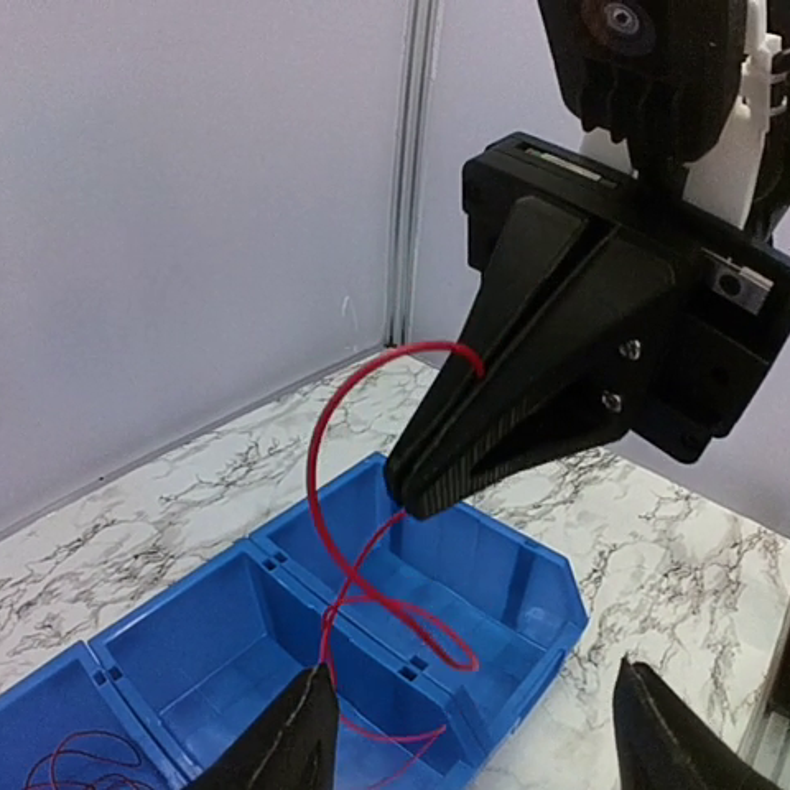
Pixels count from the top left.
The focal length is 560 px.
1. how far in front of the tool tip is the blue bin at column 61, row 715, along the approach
0.096 meters from the fingertips.
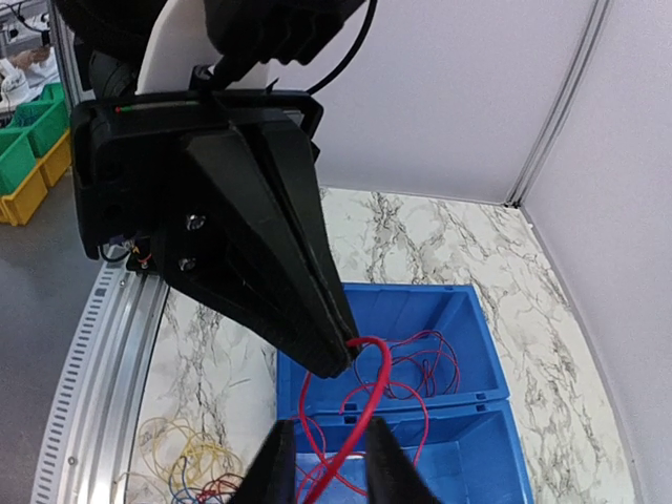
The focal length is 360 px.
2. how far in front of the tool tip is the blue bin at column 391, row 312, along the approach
0.299 meters from the fingertips.
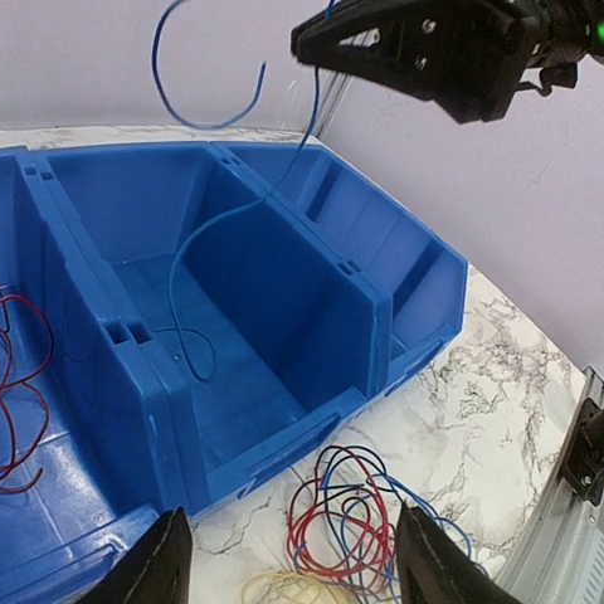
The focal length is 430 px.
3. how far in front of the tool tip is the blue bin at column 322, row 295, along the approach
0.193 meters from the fingertips.
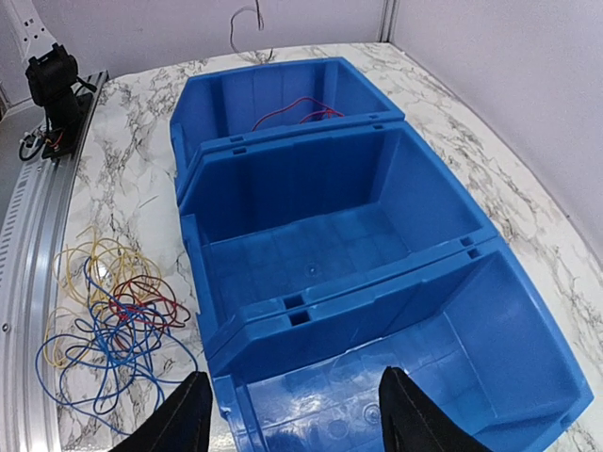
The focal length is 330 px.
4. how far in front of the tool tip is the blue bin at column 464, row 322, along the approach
0.136 meters from the fingertips.
